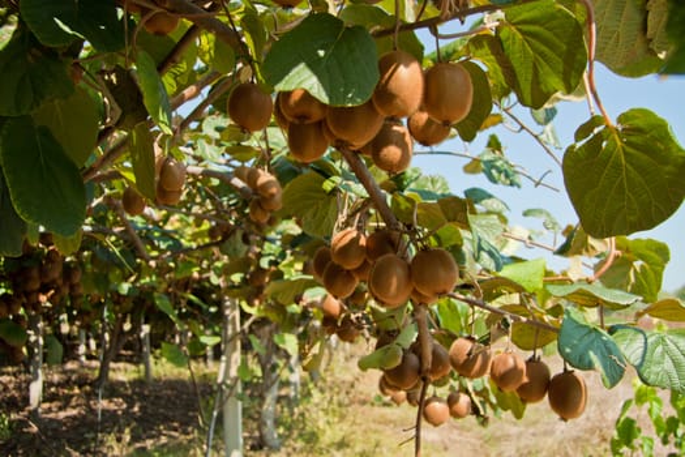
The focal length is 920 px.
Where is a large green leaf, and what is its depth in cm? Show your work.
Position in the image: (325, 62)
Edges: (268, 54), (377, 68)
Size in the image = √((377 − 268)² + (68 − 54)²) = 110 px
True size ≈ 10.2 cm
Depth = focal length × true size / size in the image = 920 × 10.2 / 110 = 85.3 cm
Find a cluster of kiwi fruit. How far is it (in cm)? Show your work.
Position in the image: (367, 118)
Edges: (236, 123), (471, 102)
Size in the image = √((471 − 236)² + (123 − 102)²) = 236 px
True size ≈ 23.9 cm
Depth = focal length × true size / size in the image = 920 × 23.9 / 236 = 93.2 cm
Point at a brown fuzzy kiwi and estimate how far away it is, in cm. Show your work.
Position in the image: (398, 85)
Edges: (395, 116), (402, 51)
Size in the image = √((402 − 395)² + (116 − 51)²) = 65 px
True size ≈ 6.4 cm
Depth = focal length × true size / size in the image = 920 × 6.4 / 65 = 90.6 cm
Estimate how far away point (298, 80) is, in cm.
83.4
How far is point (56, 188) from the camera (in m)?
1.014
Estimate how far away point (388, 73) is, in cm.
89.1
